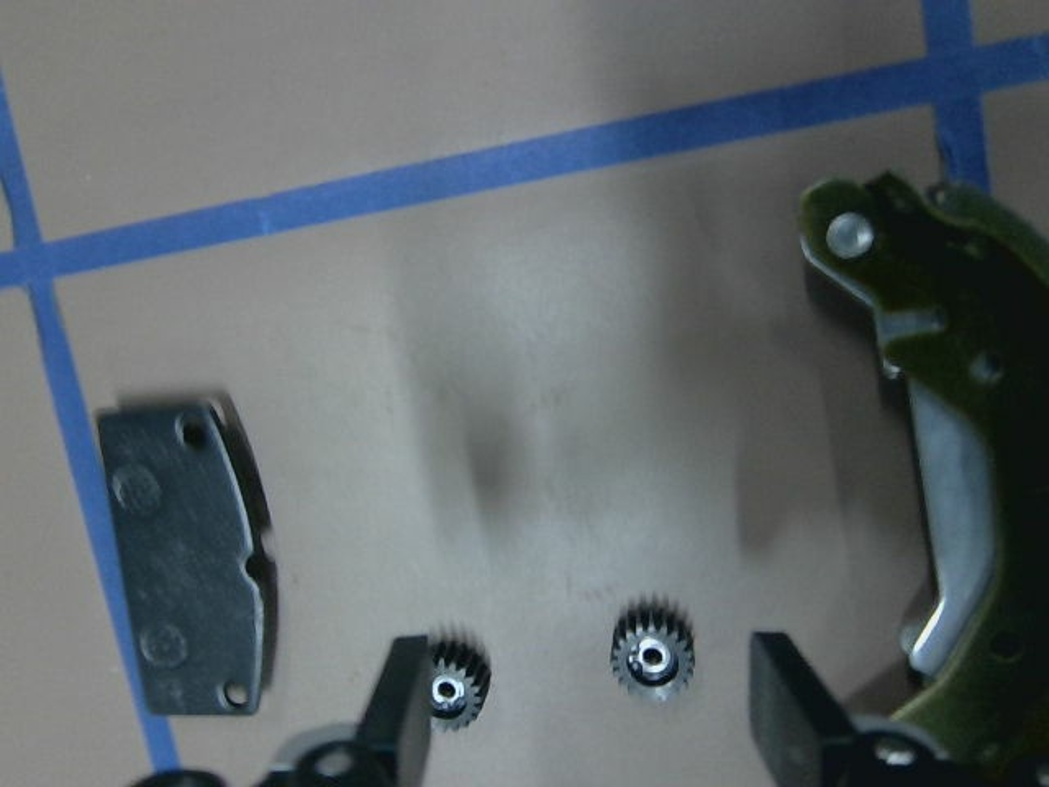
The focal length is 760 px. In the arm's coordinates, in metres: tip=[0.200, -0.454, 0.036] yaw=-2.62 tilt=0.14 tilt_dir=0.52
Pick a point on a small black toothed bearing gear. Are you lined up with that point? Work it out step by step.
Small black toothed bearing gear: at (461, 681)
Where the gripper would land: (599, 591)
Error right in the image ≈ -0.036 m
Error up in the image ≈ -0.023 m
Image right, in the arm's axes = (cos(yaw), sin(yaw)) = (cos(-2.62), sin(-2.62)) = (-0.867, -0.498)
Image up, in the arm's axes = (-sin(yaw), cos(yaw)) = (0.498, -0.867)
Move = error right × image right + error up × image up = -0.036 × (-0.867, -0.498) + (-0.023) × (0.498, -0.867) = (0.020, 0.038) m
Target = tip + move = (0.200, -0.454) + (0.020, 0.038) = (0.220, -0.416) m
Distance to move = √(0.020² + 0.038²) = 0.043 m
Lined up (within 0.02 m)? 0.043 ≥ 0.02, so no
